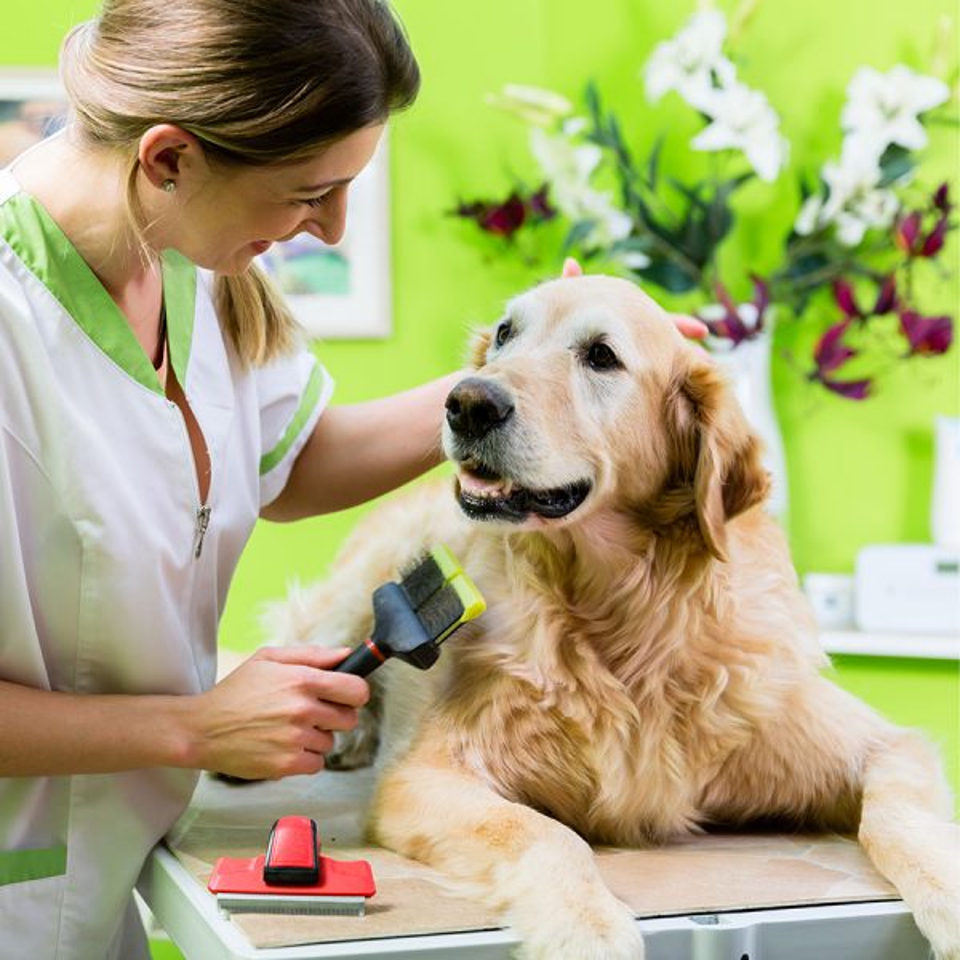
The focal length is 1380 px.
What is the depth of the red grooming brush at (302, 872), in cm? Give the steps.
Opposite edges: (208, 879), (375, 882)
Physical size across the line of sight ~ 13.1 cm
Apparent size = sqrt((375 - 208)**2 + (882 - 879)**2) = 167 px
Depth = focal length * physical size / apparent size = 1380 * 13.1 / 167 = 108.3 cm
